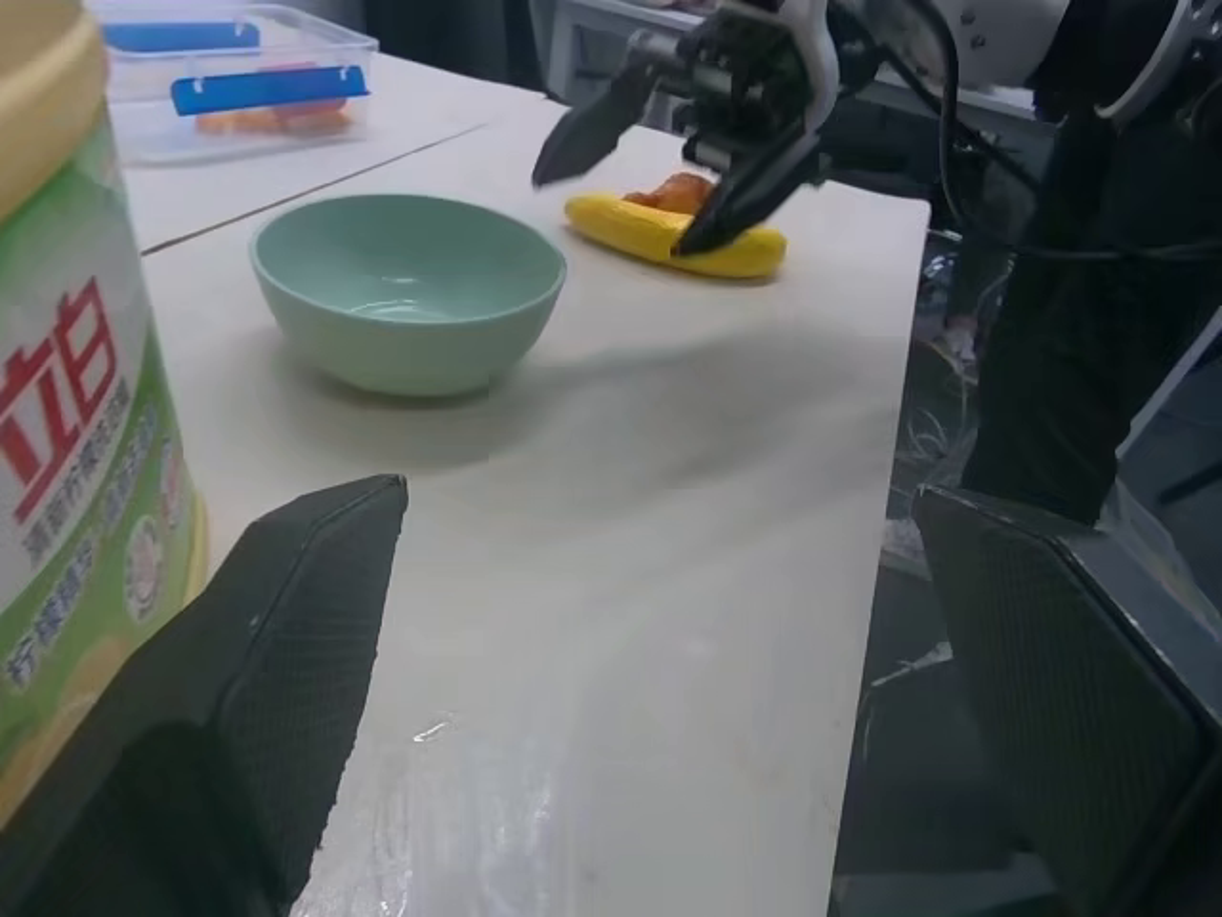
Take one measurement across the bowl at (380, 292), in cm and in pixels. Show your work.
Physical span: about 10.8 cm
Edges: (261, 282), (552, 308)
Apparent span = sqrt((552 - 261)^2 + (308 - 282)^2) = 292 px
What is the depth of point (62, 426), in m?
0.118
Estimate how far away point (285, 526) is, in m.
0.076
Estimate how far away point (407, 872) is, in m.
0.169
